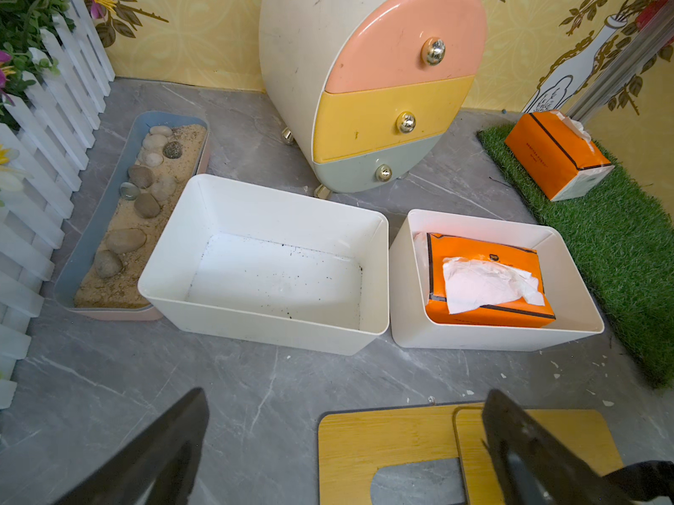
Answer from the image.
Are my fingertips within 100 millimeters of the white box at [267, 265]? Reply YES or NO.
NO
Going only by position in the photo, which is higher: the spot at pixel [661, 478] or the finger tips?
the finger tips
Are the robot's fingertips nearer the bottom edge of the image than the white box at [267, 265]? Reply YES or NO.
YES
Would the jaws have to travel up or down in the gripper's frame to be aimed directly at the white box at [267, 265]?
down
